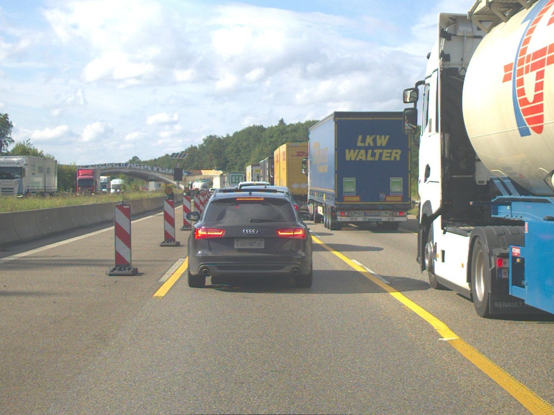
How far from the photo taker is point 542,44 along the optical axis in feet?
36.7

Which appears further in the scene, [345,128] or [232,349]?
[345,128]

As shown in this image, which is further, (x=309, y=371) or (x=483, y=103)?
(x=483, y=103)

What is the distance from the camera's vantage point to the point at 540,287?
11.6m

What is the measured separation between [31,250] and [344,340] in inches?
644

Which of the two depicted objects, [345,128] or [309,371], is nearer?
[309,371]

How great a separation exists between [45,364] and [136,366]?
2.54ft

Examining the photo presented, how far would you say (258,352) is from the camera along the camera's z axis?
1085 centimetres

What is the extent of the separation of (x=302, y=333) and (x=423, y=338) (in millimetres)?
1263

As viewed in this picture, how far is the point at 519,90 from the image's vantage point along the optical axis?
1194 cm

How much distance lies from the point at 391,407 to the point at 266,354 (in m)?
2.76

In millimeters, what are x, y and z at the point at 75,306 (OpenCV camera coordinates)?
(-2530, 1243, 14882)

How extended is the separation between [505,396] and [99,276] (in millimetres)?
11941

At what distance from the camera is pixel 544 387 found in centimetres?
918

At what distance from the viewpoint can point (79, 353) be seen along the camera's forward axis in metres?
10.8

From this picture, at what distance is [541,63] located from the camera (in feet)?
36.0

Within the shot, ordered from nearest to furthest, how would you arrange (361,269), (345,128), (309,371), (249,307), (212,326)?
(309,371) → (212,326) → (249,307) → (361,269) → (345,128)

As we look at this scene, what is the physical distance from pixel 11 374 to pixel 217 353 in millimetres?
2131

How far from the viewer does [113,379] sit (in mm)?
9307

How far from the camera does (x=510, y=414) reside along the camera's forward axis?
8.05 meters

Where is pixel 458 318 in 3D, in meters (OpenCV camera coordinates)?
(2.12, 1.29, 13.87)

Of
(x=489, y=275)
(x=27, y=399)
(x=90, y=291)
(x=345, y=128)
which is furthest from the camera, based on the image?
(x=345, y=128)

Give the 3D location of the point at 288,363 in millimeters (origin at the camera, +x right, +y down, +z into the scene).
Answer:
(99, 1334, 10232)
